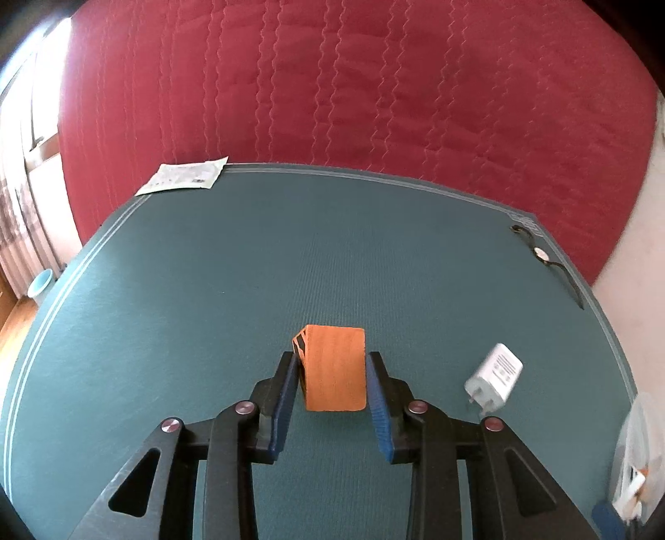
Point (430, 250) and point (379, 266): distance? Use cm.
7.4 cm
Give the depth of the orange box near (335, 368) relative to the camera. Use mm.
114 mm
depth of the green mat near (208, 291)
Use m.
0.192 m
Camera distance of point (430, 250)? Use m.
0.265 m
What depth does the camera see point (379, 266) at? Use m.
0.235 m
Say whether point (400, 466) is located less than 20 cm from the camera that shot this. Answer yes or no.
yes
